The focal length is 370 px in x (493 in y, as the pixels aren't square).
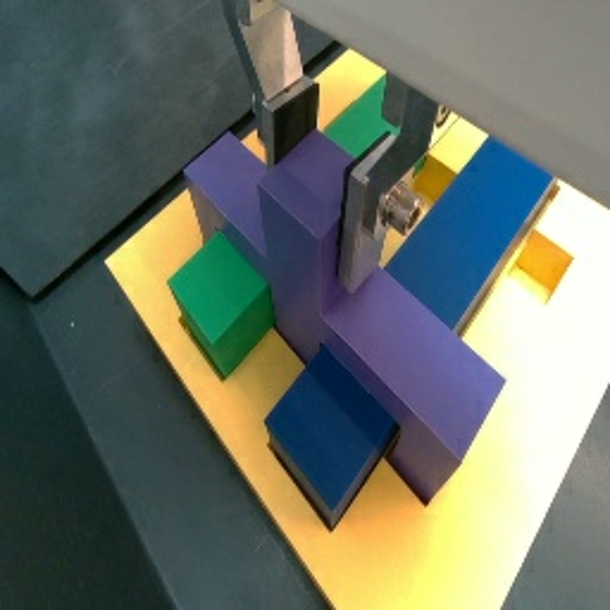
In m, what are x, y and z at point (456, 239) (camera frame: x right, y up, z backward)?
(0.075, 0.024, -0.175)

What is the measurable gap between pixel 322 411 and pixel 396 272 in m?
0.06

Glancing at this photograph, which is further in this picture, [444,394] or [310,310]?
[310,310]

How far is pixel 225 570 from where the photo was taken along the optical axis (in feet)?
0.64

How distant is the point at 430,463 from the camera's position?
140 millimetres

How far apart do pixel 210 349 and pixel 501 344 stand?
14.0 centimetres

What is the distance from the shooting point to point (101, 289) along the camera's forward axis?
0.920 ft

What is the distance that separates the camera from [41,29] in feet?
0.87

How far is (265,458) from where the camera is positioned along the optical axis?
16.7 centimetres

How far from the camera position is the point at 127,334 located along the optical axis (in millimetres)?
261

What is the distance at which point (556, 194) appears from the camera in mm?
219

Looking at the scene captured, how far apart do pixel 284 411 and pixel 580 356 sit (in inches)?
5.68

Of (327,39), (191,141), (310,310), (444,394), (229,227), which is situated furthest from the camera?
(327,39)

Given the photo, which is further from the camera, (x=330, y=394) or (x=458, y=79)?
(x=330, y=394)

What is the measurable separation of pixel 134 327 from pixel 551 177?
263 mm

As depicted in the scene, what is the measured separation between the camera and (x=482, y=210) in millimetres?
181

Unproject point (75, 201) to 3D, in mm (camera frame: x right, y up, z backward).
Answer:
(-170, 61, -282)

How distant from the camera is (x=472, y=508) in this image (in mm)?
153

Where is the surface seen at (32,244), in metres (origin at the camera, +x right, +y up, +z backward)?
(-0.194, 0.035, -0.270)

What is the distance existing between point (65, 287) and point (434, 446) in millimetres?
277

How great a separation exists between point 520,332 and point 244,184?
0.482 ft

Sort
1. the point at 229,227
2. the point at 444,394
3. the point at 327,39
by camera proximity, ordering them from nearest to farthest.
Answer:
the point at 444,394
the point at 229,227
the point at 327,39
